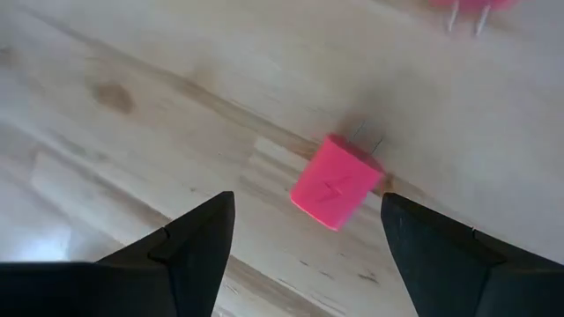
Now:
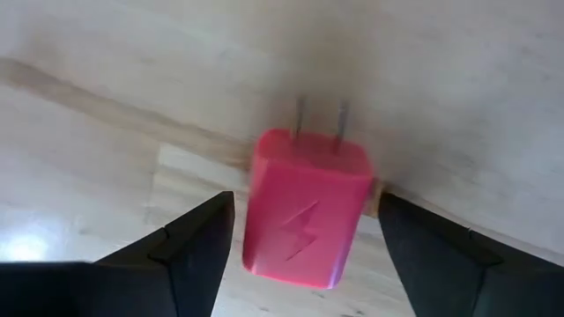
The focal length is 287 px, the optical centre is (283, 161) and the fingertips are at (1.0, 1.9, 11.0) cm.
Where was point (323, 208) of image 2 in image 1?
[351, 180]
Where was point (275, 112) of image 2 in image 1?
[337, 128]
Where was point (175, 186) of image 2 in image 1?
[262, 164]
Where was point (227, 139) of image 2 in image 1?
[303, 139]
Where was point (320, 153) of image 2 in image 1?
[357, 155]
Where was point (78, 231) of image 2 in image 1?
[188, 188]
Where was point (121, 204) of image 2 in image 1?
[222, 173]
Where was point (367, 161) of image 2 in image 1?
[382, 169]
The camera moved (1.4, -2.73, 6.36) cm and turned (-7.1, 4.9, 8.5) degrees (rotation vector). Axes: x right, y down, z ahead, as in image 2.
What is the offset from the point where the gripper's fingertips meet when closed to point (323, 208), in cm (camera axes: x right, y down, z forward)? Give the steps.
In image 1: (351, 180)
Lens distortion: small
Without the rotation = (351, 180) rotated by (7.1, -4.9, -8.5) degrees = (325, 136)
Parallax in y = 136 − 208 = -72 px
Pixels from centre = 136 − 161 = -25 px
Depth = (focal length × move down − pixels from centre × move ahead) / parallax = (287 × (-2.73) − (-25) × 6.36) / (-72) = (-783.51 − (-159)) / (-72) = -624.51 / (-72) = 8.7 cm
Right of the camera = (x − centre x) × depth / focal length = (323 − 283) × 8.7 / 287 = 1.2 cm
Down from the camera = (y − centre y) × depth / focal length = (208 − 161) × 8.7 / 287 = 1.4 cm
Offset = (right, down, depth) − fingertips = (1.2, 1.4, 8.7) − (1.0, 1.9, 11.0) = (0.2, -0.5, -2.3) cm
Between the fingers? maybe
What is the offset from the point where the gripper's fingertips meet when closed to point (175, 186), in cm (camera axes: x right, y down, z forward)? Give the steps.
In image 1: (262, 164)
Lens distortion: small
Without the rotation = (262, 164) rotated by (7.1, -4.9, -8.5) degrees = (235, 133)
Parallax in x = 235 − 175 = 60 px
Pixels from centre = 235 − 283 = -48 px
Depth = (focal length × move right − pixels from centre × move ahead) / parallax = (287 × 1.4 − (-48) × 6.36) / 60 = (401.8 − (-305.28)) / 60 = 707.08 / 60 = 11.8 cm
Right of the camera = (x − centre x) × depth / focal length = (175 − 283) × 11.8 / 287 = -4.4 cm
Down from the camera = (y − centre y) × depth / focal length = (186 − 161) × 11.8 / 287 = 1.0 cm
Offset = (right, down, depth) − fingertips = (-4.4, 1.0, 11.8) − (1.0, 1.9, 11.0) = (-5.4, -0.9, 0.8) cm
Between the fingers? no
